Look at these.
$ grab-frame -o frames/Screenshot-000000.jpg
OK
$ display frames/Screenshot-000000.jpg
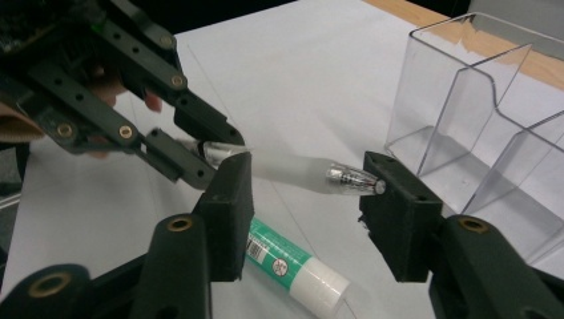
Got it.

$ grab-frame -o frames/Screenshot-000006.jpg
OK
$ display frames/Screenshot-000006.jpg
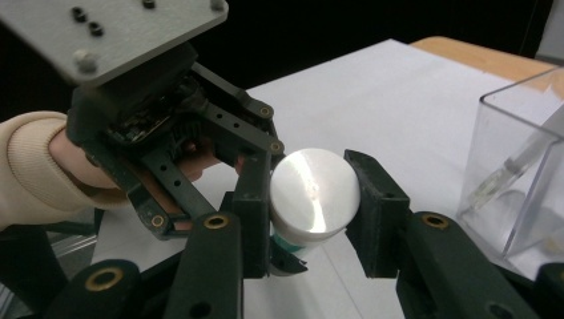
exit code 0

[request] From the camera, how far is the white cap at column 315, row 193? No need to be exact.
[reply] 9 cm.
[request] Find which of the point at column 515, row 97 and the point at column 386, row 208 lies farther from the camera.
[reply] The point at column 515, row 97.
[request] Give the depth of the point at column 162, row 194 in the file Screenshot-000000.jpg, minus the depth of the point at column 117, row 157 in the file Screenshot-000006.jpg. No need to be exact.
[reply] 10 cm.
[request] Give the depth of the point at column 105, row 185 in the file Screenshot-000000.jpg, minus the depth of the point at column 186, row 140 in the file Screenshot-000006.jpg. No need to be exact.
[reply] 8 cm.
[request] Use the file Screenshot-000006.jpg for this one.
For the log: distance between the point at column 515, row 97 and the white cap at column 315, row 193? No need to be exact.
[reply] 16 cm.
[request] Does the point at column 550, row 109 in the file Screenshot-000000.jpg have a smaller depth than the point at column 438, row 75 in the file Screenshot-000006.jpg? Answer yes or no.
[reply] Yes.
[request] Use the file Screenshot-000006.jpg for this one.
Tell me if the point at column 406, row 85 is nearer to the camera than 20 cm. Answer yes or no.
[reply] No.
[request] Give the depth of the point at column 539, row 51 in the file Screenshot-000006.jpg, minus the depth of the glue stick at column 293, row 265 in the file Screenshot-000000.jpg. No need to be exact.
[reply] 132 cm.
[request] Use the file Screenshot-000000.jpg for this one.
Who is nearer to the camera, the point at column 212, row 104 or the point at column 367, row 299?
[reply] The point at column 367, row 299.
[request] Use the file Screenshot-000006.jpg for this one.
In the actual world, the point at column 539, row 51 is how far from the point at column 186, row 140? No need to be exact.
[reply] 199 cm.
